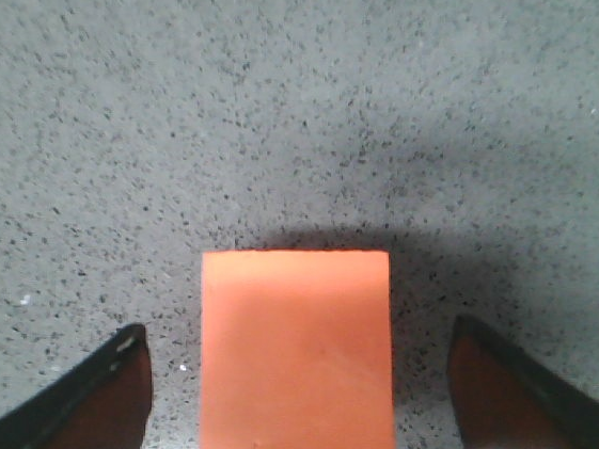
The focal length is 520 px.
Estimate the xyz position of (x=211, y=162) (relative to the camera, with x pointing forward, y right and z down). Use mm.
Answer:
(238, -40, -28)

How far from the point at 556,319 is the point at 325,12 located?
17.9 cm

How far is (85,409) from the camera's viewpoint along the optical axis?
83mm

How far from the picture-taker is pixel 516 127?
0.25 metres

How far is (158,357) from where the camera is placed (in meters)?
0.22

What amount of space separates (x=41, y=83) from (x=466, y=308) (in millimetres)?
217

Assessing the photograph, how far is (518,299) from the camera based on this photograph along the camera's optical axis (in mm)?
229

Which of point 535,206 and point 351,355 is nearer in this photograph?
point 351,355

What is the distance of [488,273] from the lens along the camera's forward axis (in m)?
0.23

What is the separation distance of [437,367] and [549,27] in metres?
0.17

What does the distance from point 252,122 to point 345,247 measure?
73mm

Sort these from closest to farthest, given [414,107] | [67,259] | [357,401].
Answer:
1. [357,401]
2. [67,259]
3. [414,107]

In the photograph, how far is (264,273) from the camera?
160mm

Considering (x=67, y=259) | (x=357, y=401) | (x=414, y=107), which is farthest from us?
(x=414, y=107)

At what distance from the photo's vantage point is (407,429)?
0.710ft

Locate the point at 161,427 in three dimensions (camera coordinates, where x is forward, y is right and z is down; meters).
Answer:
(0.213, -0.055, 0.081)

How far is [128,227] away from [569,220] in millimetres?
198

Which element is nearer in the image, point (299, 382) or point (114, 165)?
point (299, 382)

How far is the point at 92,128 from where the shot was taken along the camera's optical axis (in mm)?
240

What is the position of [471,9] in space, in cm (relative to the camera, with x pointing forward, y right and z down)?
(25.9, 8.5, -10.7)

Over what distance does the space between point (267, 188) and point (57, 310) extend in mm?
102

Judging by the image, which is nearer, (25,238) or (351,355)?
(351,355)

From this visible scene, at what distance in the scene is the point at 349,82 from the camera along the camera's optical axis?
24.9 cm
